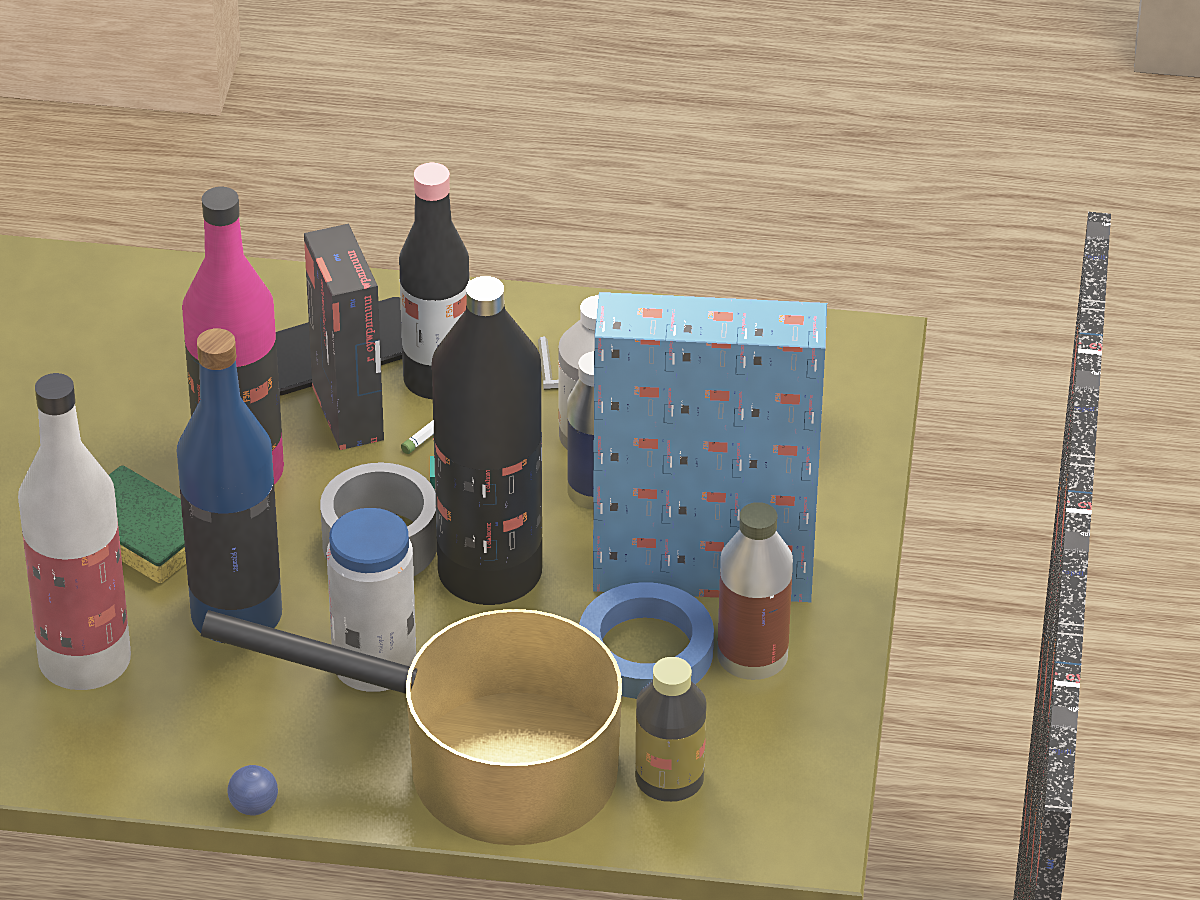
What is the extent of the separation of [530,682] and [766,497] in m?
0.244

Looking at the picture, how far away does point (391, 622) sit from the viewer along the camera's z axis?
342.0 centimetres

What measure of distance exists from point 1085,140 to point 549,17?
0.706 metres

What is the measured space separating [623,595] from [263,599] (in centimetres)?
29.7

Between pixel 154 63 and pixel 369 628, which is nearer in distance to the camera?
pixel 369 628

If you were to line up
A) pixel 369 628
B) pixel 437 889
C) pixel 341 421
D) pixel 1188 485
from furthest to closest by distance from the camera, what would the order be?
1. pixel 1188 485
2. pixel 437 889
3. pixel 341 421
4. pixel 369 628

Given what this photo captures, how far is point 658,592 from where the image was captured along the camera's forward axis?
11.574ft

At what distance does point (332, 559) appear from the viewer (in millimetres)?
3396

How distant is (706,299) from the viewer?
11.151 feet

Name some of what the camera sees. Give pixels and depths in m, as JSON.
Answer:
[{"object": "box", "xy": [344, 336], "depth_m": 3.598}]

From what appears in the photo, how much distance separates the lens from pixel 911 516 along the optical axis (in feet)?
15.639

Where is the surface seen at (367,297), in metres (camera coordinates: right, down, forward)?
(-0.195, -0.128, 3.578)

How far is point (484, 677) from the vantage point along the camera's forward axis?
11.333 feet

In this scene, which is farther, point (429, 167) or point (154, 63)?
point (154, 63)

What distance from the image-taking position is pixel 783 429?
134.67 inches

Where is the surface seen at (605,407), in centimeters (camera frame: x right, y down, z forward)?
(0.4, -3.4, 341.7)

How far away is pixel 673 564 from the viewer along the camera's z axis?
11.592 ft

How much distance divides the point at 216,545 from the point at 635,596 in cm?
35.2
